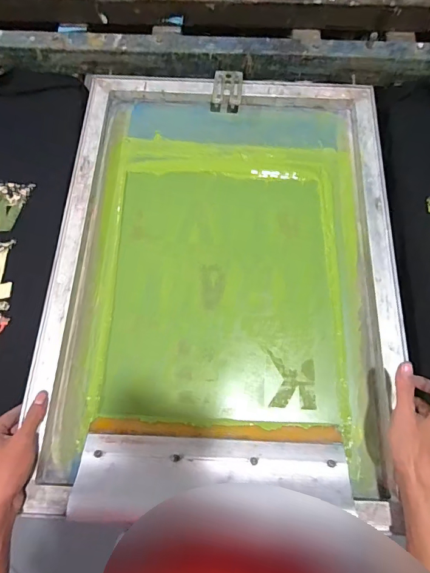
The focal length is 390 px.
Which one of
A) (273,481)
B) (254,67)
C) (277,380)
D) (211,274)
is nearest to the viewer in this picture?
(273,481)

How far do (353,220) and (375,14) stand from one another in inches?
18.25

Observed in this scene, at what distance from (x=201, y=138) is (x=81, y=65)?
28.7 cm

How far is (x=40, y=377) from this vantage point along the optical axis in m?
0.530

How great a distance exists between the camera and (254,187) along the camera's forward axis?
65.5cm

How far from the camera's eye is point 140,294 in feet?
1.971

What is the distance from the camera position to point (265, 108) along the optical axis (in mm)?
723

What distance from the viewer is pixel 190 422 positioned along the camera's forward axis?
0.520 meters

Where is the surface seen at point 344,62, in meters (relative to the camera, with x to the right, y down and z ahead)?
(0.235, -0.409, 0.712)

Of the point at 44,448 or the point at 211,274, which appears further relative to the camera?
the point at 211,274

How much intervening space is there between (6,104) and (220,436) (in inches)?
33.80

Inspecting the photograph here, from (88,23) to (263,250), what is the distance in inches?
24.76

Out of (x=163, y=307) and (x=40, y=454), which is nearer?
(x=40, y=454)

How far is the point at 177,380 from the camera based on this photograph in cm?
55.2

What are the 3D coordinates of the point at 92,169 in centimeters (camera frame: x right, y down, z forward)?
(-20.6, -19.7, 65.4)

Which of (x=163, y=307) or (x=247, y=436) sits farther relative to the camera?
(x=163, y=307)

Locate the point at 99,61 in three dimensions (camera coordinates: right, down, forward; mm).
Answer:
(-218, -427, 742)

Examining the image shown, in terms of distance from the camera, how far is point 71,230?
0.612 m

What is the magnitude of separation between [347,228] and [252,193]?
166mm

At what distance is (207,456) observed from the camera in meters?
0.487

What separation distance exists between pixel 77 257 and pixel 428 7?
82.2 centimetres

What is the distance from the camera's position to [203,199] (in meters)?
0.651

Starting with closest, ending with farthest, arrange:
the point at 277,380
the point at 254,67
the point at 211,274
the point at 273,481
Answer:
1. the point at 273,481
2. the point at 277,380
3. the point at 211,274
4. the point at 254,67
